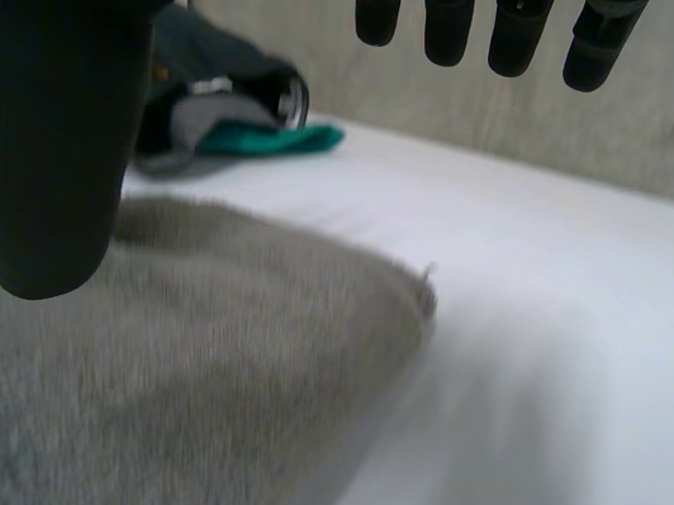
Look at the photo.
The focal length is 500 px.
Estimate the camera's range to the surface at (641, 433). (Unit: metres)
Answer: 0.223 metres
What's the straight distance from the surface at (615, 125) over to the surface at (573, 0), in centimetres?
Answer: 15.1 centimetres
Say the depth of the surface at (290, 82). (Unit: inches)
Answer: 25.8 inches
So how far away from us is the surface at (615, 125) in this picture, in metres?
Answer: 0.567 metres
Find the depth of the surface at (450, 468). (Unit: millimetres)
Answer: 199 millimetres
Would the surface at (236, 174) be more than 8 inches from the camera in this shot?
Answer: yes
